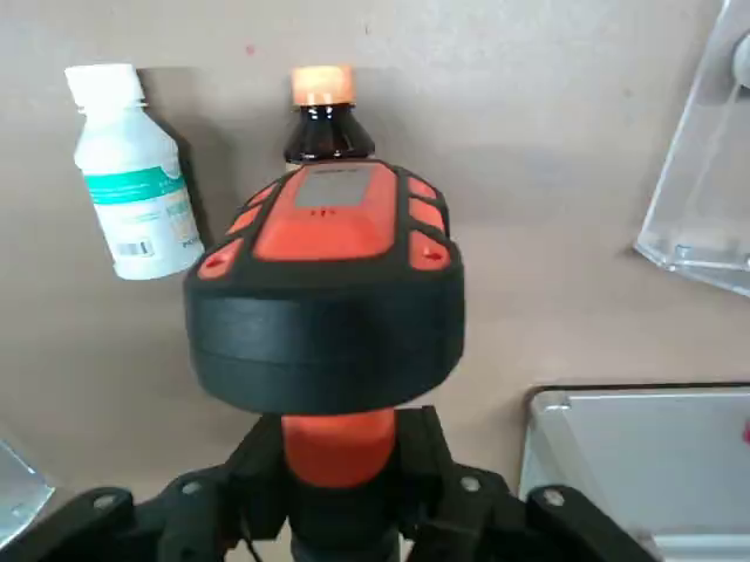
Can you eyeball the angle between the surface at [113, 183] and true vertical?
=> 86°
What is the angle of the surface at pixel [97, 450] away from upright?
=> 90°
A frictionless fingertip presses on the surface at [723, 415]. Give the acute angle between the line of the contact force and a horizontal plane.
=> 1°
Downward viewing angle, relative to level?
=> 65°
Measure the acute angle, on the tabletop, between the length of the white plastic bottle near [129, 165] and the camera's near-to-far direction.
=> 8°
